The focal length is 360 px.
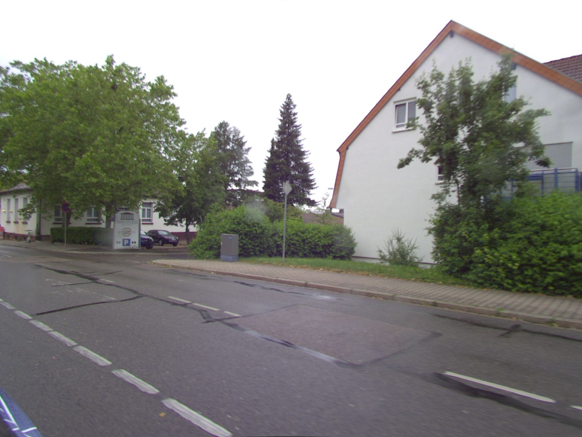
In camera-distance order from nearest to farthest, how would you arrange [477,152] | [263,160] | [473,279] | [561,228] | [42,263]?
[561,228], [473,279], [477,152], [42,263], [263,160]

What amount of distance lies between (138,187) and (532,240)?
20.1 meters

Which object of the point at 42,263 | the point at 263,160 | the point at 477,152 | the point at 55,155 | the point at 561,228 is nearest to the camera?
the point at 561,228

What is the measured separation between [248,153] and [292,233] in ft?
129

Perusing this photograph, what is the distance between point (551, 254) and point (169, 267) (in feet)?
39.7

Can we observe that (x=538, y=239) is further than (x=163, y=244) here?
No

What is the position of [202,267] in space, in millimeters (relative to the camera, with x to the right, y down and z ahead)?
(-3234, 1718, 13147)

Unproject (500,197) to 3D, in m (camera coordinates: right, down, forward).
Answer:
(5.96, -0.59, 10.39)

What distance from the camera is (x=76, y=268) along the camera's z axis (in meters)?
13.2

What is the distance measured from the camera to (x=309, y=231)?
1820cm

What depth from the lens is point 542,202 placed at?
9.27 meters

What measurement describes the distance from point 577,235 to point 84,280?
471 inches

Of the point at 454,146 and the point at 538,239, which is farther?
the point at 454,146

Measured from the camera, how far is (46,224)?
35.0 m

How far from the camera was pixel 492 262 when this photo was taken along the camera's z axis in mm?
8680

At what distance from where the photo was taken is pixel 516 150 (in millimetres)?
9226

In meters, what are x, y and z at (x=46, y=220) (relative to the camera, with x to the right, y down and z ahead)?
(-20.99, 0.13, 30.85)

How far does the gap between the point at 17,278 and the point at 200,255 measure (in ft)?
24.8

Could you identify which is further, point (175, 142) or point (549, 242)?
point (175, 142)

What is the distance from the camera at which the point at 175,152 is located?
2775cm

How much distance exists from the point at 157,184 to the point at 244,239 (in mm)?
8295

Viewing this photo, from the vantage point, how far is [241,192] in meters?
53.0

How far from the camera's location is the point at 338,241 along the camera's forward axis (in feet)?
59.8
